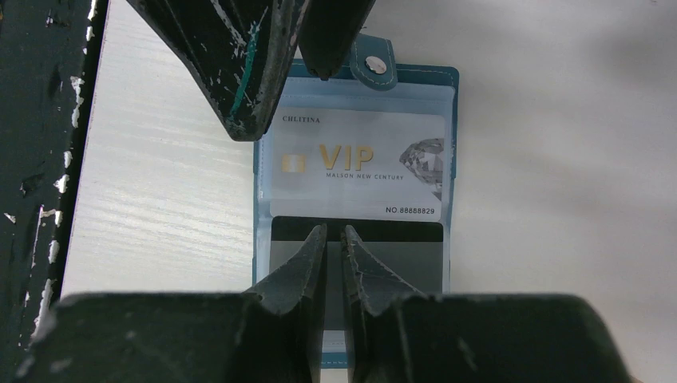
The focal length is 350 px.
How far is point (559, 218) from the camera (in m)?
0.189
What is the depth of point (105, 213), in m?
0.171
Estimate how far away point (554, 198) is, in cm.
18.9
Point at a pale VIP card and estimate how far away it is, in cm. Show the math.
Pixel: (358, 167)
Edges: (272, 161), (443, 167)
Span in pixels = √((443 - 272)² + (167 - 161)²) = 171 px
Physical span ≈ 8.5 cm
Depth = focal length · physical span / span in pixels = 350 · 8.5 / 171 = 17.4 cm
